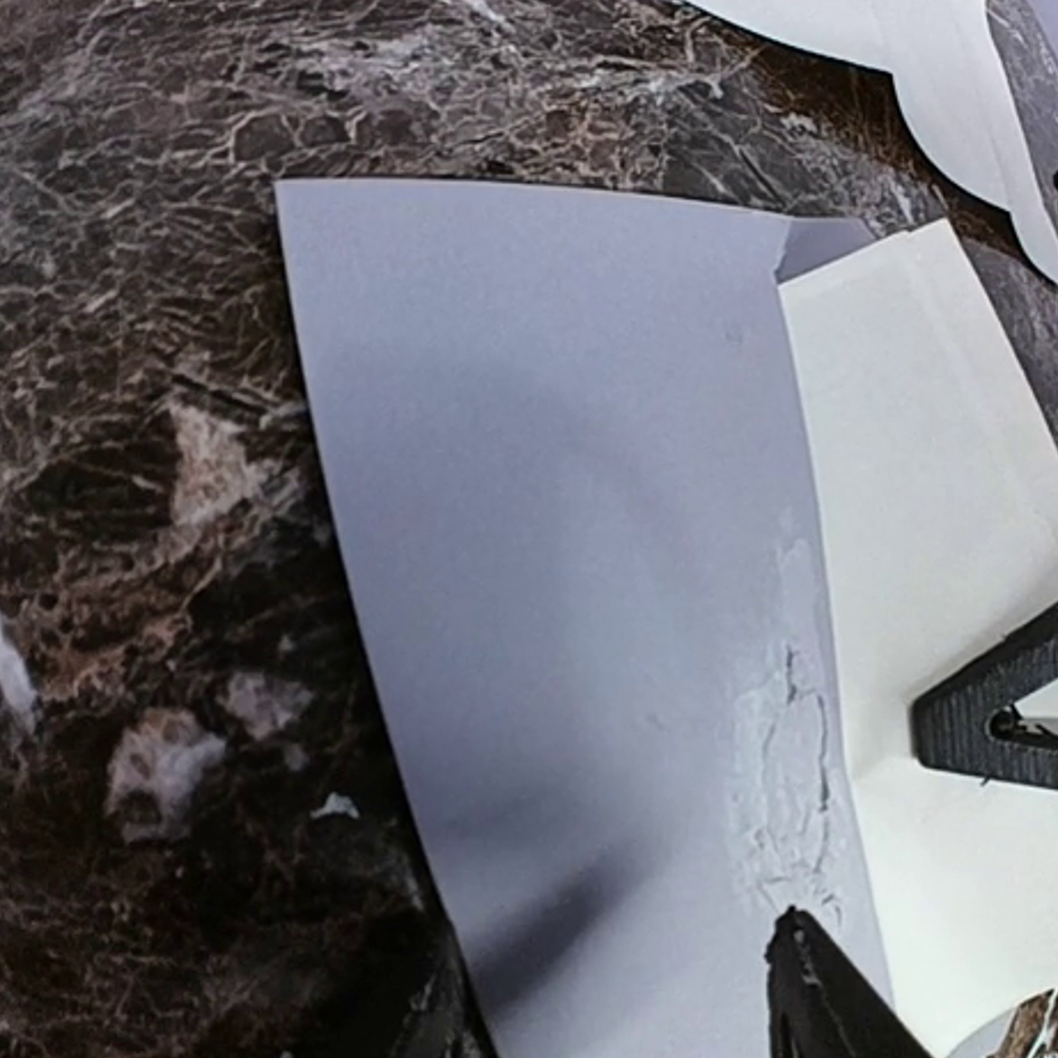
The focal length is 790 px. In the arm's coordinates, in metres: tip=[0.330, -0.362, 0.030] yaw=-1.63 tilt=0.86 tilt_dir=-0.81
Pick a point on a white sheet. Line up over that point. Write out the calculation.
White sheet: at (923, 33)
Where the gripper would land: (553, 925)
Offset right in the picture ≈ 0.163 m
Offset up in the picture ≈ 0.267 m
Picture right, in the arm's axes = (cos(yaw), sin(yaw)) = (cos(-1.63), sin(-1.63)) = (-0.059, -0.998)
Picture up, in the arm's axes = (-sin(yaw), cos(yaw)) = (0.998, -0.059)
Move = offset right × picture right + offset up × picture up = 0.163 × (-0.059, -0.998) + 0.267 × (0.998, -0.059) = (0.257, -0.178) m
Target = tip + move = (0.330, -0.362) + (0.257, -0.178) = (0.587, -0.540) m
Length of the move = √(0.257² + (-0.178)²) = 0.313 m
Lined up before moving (within 0.02 m)? 0.313 ≥ 0.02, so no
